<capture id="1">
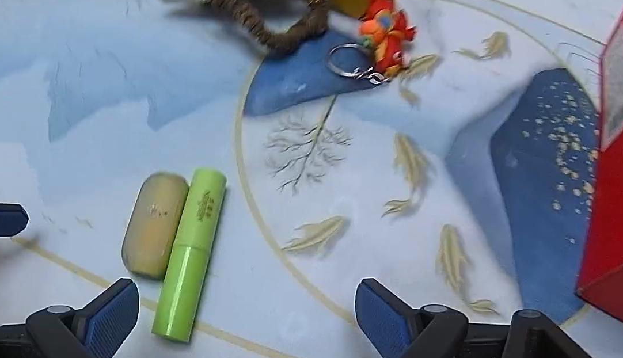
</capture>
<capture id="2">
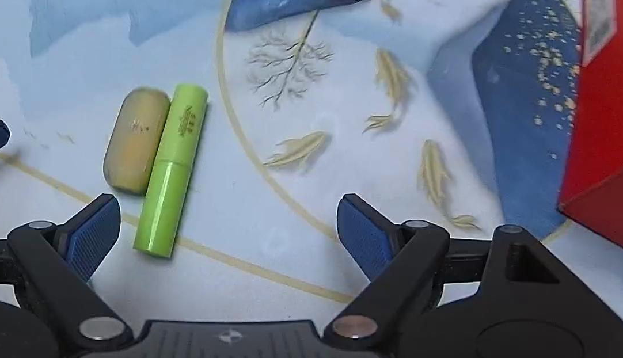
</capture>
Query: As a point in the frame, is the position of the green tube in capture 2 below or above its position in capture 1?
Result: above
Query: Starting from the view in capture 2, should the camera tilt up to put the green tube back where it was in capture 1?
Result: yes
